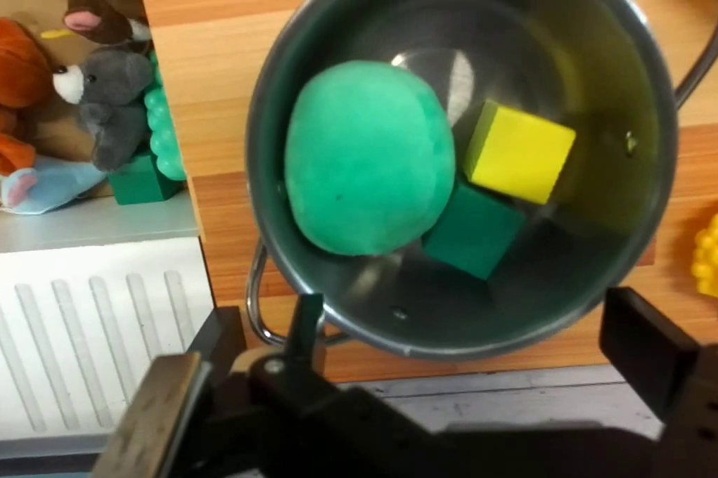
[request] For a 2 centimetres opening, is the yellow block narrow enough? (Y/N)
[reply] N
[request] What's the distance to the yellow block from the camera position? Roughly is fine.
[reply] Roughly 19 centimetres from the viewpoint.
